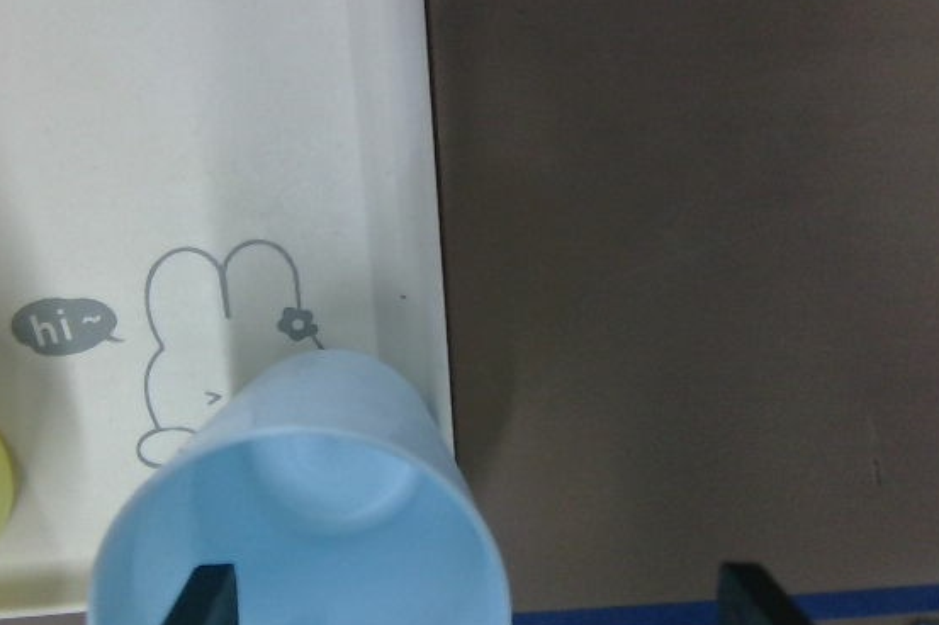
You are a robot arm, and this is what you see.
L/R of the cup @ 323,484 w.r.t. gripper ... left
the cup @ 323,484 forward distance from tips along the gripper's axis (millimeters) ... 63
